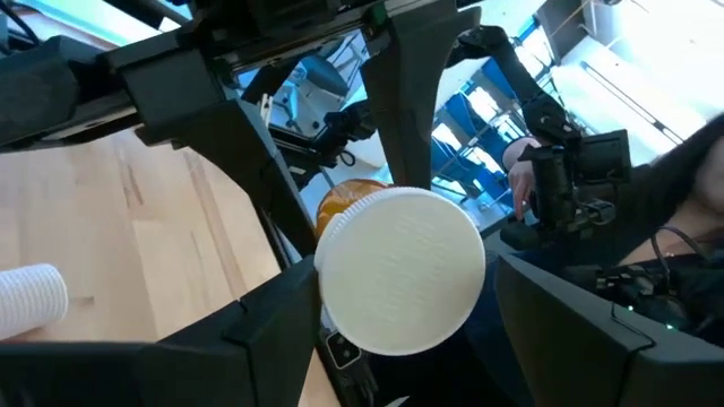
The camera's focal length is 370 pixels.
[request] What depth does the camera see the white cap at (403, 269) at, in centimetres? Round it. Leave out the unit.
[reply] 9
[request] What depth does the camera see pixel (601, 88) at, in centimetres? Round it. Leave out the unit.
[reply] 395
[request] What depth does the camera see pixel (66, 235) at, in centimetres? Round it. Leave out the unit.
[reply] 35
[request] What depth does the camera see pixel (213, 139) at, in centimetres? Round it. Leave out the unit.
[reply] 11
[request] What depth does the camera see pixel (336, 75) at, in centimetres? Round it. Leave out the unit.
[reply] 307
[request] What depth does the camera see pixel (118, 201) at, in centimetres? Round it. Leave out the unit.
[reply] 42
